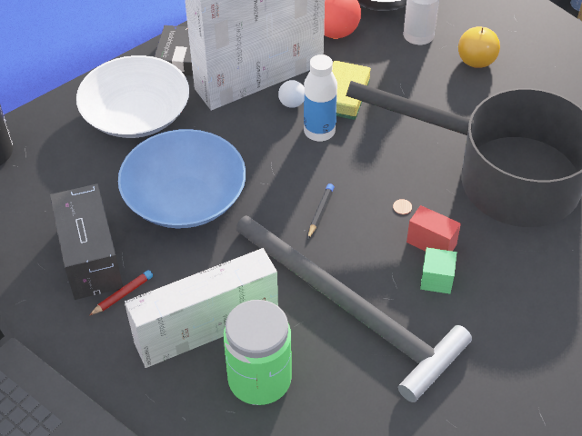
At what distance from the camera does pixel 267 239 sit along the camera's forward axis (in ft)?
4.265

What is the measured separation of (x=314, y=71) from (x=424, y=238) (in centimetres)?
26.9

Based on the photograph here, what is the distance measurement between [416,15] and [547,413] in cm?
65.2

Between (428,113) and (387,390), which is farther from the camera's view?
(428,113)

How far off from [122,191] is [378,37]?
1.665 ft

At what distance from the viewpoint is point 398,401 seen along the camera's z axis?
118.0 cm

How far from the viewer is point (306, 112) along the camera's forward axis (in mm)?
1411

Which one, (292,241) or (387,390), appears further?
(292,241)

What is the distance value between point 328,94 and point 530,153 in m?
0.300

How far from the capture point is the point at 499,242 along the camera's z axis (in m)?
1.327

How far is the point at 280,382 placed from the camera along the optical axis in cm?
115.1

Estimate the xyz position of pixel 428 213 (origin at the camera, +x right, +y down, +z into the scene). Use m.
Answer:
(0.177, -0.006, 1.299)

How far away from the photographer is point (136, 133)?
1395 mm

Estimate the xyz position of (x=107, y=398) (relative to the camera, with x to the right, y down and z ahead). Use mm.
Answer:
(-215, 212, 1185)

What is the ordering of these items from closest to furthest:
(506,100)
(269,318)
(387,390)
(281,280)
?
(269,318) → (387,390) → (281,280) → (506,100)

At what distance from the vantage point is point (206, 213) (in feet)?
4.438

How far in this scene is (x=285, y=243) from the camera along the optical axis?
129.7 centimetres

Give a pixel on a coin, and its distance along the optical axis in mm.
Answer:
[402, 206], 1363 mm
